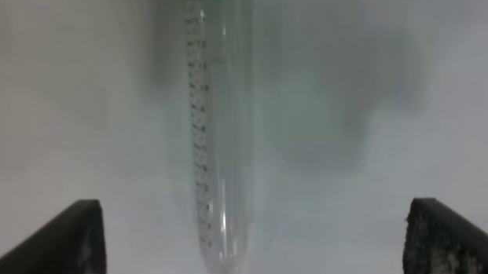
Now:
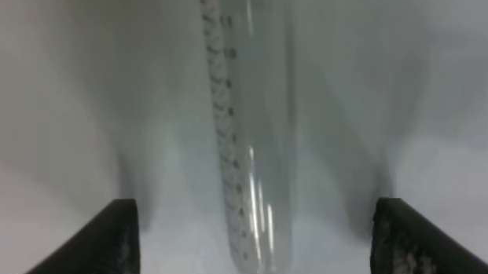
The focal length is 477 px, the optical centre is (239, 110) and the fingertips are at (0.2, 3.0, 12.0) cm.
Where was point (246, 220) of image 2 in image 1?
[211, 214]
